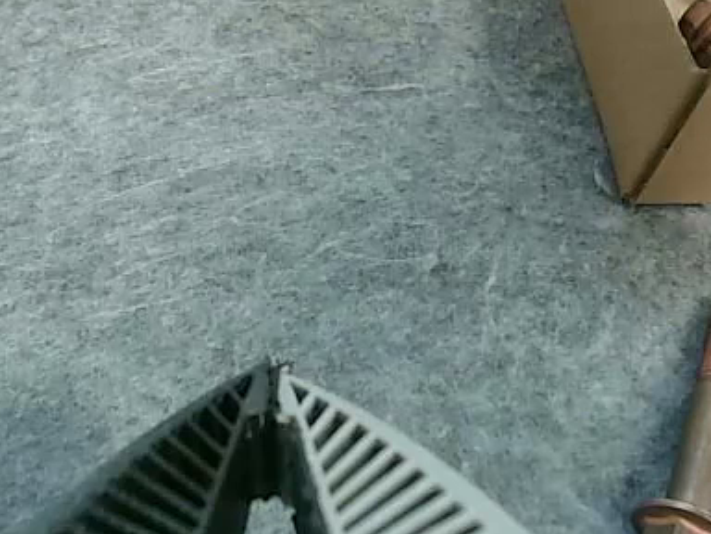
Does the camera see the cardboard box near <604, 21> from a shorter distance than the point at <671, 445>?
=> nope
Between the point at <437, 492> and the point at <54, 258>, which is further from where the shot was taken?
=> the point at <54, 258>
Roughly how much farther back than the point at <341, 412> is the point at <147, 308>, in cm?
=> 8.5 cm
